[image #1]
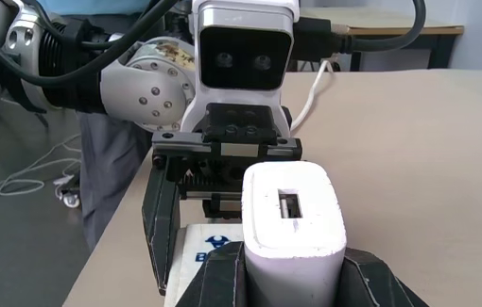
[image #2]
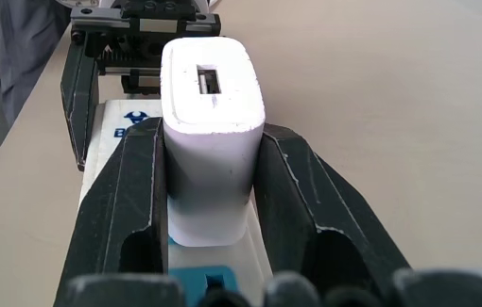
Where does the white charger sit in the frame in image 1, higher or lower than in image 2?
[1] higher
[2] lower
2
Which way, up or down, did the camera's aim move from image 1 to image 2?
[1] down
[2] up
1
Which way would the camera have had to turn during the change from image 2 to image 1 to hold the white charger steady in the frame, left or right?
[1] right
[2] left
1
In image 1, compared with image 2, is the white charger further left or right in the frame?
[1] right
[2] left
1
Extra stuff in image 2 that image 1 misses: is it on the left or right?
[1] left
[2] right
2
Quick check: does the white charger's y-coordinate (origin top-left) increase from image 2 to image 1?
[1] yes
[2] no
1
